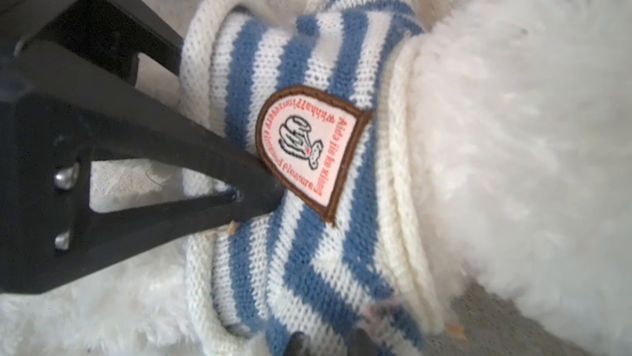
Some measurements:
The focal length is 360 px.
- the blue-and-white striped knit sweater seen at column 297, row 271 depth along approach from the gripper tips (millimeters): 22
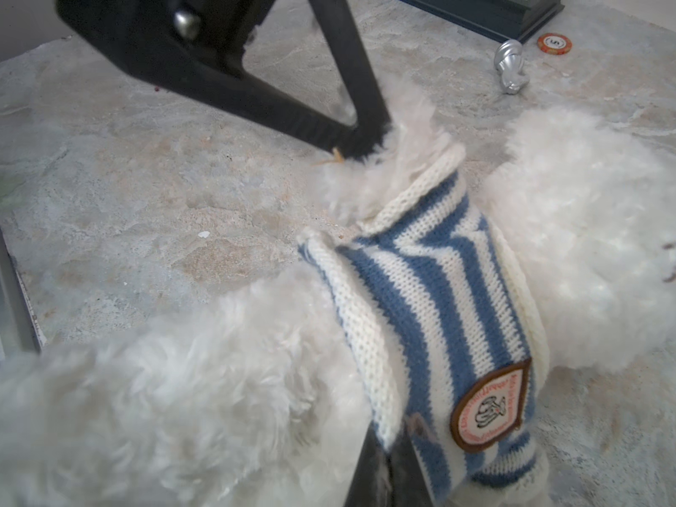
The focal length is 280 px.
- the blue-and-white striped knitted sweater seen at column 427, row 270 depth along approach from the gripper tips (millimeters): 26
